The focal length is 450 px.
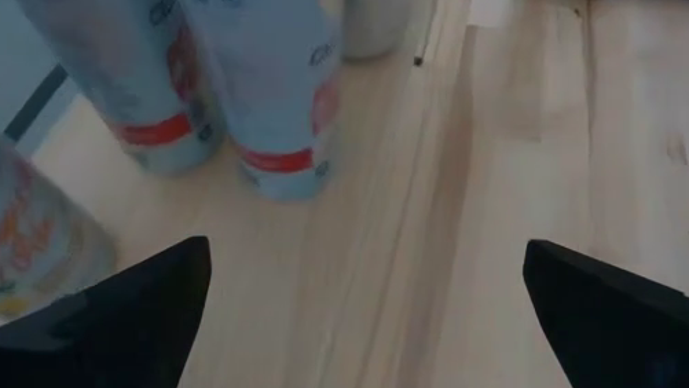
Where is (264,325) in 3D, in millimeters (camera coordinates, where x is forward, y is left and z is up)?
(208, 37, -61)

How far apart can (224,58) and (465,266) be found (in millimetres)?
292

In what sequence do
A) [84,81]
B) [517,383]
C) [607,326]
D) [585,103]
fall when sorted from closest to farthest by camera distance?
[607,326], [84,81], [517,383], [585,103]

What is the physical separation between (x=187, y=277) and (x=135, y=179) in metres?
0.177

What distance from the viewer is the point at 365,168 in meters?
0.251

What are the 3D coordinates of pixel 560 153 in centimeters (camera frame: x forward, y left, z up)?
(43.4, -21.0, 4.0)

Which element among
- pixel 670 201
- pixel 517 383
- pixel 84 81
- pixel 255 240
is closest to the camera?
pixel 84 81

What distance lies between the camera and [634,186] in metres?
0.417

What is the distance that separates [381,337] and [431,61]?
0.993 feet

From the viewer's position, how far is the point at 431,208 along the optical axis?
0.404 meters

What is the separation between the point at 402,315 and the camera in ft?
1.173

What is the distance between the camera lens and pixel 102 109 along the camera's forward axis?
0.652 feet

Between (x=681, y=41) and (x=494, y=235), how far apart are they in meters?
0.354

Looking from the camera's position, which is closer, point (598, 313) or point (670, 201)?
point (598, 313)

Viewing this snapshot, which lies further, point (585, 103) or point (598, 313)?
point (585, 103)

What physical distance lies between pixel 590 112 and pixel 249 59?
1.400ft

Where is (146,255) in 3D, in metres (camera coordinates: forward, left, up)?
(0.223, 0.100, -0.031)

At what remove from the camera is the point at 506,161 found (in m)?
0.429

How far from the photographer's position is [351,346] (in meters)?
0.346

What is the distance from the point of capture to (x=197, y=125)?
8.91 inches

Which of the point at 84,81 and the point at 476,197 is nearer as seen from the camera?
the point at 84,81

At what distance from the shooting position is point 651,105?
46.5cm

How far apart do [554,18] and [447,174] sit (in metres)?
0.265
